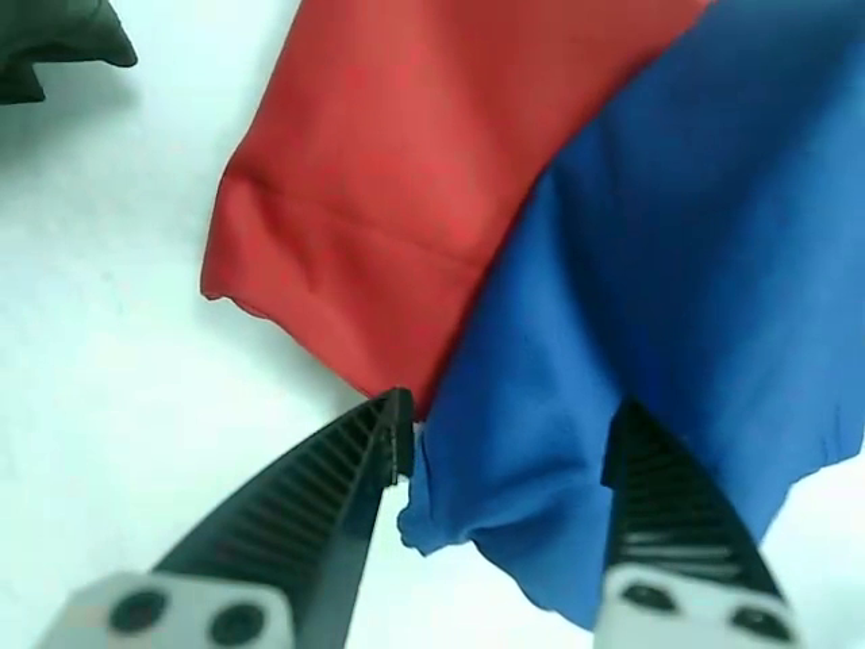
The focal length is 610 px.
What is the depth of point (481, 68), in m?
0.160
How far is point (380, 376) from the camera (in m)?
0.169
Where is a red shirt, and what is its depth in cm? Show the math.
Position in the image: (407, 162)
Endpoints: (291, 31), (526, 196)
Apparent size = sqrt((526 - 291)^2 + (196 - 31)^2) = 287 px
Real size ≈ 7.7 cm
Depth = focal length * real size / apparent size = 610 * 7.7 / 287 = 16.4 cm
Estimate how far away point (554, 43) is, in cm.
15.7
